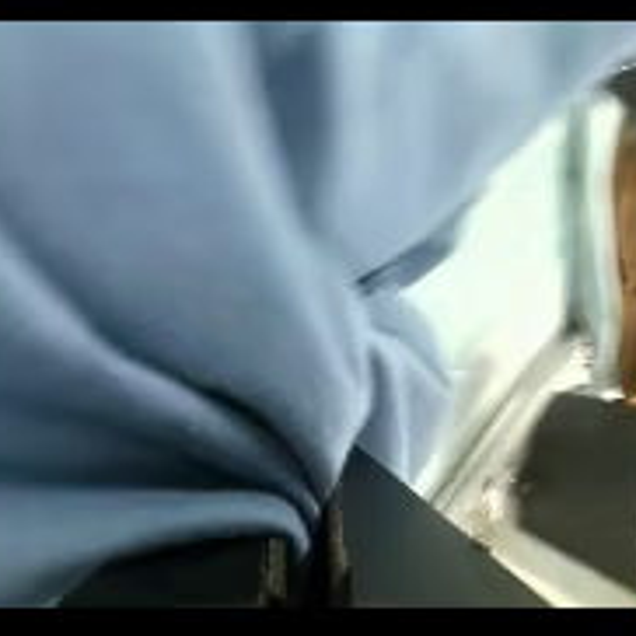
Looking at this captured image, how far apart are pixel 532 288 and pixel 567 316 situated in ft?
0.262

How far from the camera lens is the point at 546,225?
0.504 metres

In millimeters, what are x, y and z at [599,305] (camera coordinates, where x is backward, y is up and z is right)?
(-565, 8, 189)

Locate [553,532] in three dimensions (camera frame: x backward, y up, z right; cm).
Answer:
(-47.1, -12.1, 13.3)

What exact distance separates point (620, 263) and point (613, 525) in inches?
7.66

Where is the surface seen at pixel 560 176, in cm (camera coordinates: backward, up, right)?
(-50.9, 8.6, 14.7)

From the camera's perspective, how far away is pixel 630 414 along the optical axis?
488 mm

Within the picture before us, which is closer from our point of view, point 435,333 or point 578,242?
point 435,333

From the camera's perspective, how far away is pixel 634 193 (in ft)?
1.811

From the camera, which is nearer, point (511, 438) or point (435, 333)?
point (435, 333)

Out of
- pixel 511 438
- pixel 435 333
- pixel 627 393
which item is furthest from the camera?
pixel 627 393

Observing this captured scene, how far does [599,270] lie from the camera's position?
1.819ft

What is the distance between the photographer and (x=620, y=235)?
560 millimetres

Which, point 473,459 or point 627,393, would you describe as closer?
point 473,459

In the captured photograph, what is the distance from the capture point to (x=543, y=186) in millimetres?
488

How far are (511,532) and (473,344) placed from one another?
0.124 m

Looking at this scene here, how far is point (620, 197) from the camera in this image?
551 mm

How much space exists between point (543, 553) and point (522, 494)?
1.38 inches

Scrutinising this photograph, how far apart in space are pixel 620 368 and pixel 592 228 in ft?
0.367

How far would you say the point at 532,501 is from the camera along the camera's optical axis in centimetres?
48.1

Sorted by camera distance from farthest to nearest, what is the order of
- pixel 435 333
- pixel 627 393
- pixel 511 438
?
1. pixel 627 393
2. pixel 511 438
3. pixel 435 333

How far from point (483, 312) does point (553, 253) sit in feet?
0.357

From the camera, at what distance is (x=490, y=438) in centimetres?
47.2
